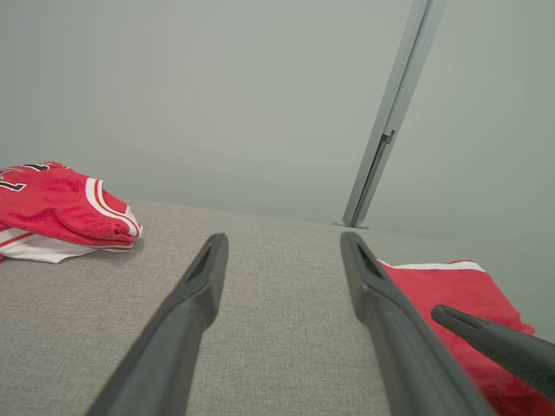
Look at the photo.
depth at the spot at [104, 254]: 11.9 inches
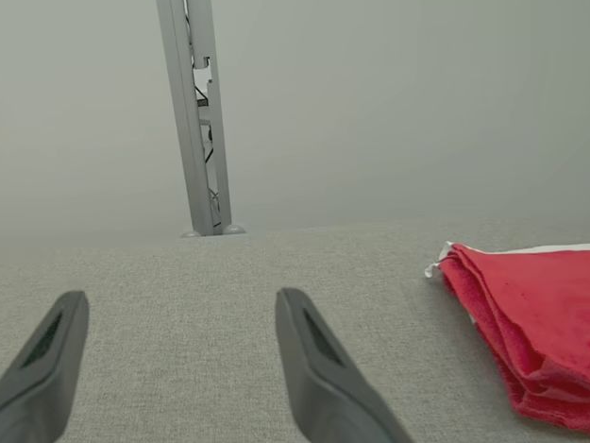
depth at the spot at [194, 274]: 15.2 inches
